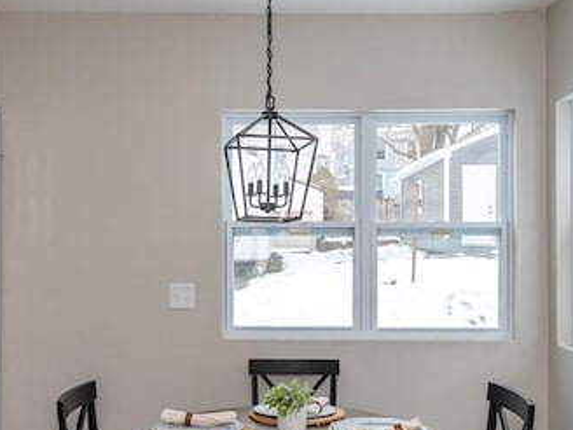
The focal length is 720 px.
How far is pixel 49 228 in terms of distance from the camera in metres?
3.56

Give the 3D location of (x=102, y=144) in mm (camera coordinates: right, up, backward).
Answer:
(-913, 346, -3590)

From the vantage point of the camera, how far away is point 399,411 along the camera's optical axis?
351cm

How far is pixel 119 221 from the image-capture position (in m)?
3.56

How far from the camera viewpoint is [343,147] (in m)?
3.73

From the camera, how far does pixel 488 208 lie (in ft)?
12.1

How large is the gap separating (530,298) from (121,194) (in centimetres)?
208

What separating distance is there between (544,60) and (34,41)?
8.25 ft

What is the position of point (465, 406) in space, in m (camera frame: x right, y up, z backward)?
(0.88, -0.94, -3.52)

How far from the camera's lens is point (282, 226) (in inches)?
144

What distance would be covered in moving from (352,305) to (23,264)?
1.66m

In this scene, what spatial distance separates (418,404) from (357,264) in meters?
0.76

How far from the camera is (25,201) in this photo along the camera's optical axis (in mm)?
3570

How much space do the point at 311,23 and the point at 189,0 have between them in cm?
61

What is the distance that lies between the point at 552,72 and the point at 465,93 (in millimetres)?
411

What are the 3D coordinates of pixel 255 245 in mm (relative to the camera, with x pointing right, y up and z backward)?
(-158, -160, -3693)

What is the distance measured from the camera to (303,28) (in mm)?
3648

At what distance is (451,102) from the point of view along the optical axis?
3630mm
